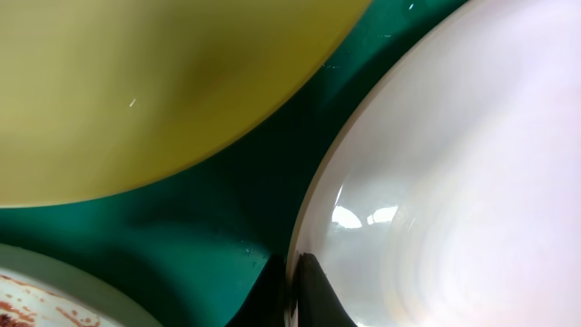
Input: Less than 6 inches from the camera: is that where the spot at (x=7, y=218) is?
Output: yes
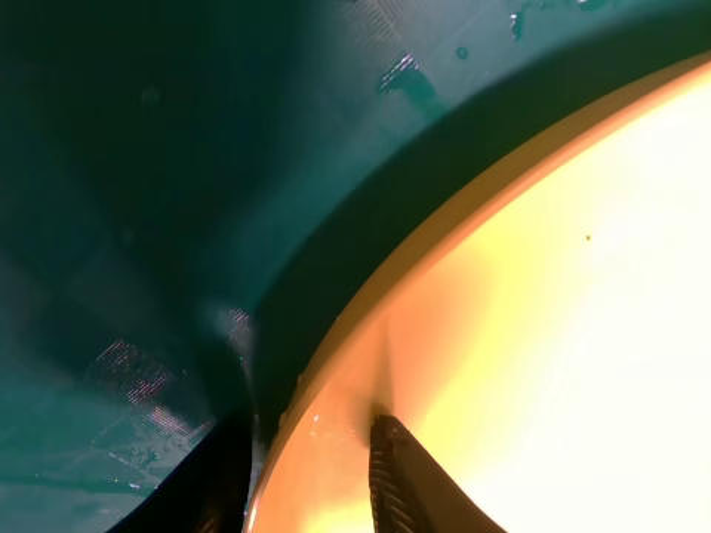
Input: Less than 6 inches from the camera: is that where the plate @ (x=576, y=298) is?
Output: yes
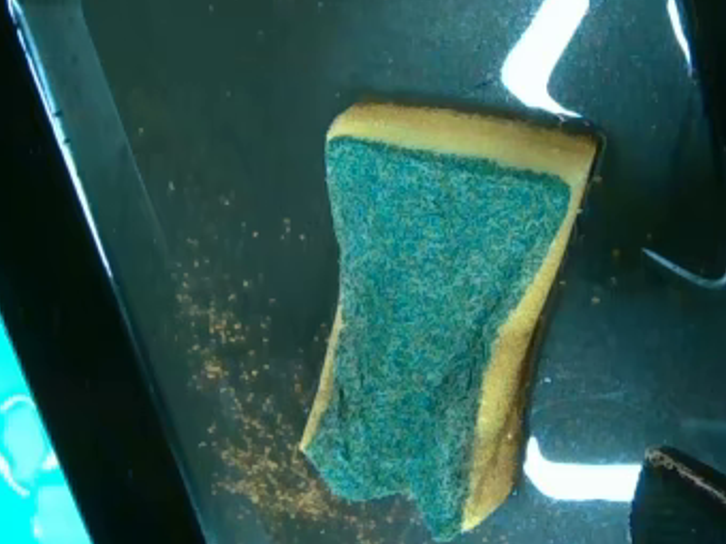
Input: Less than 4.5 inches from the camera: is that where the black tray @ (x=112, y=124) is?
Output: no
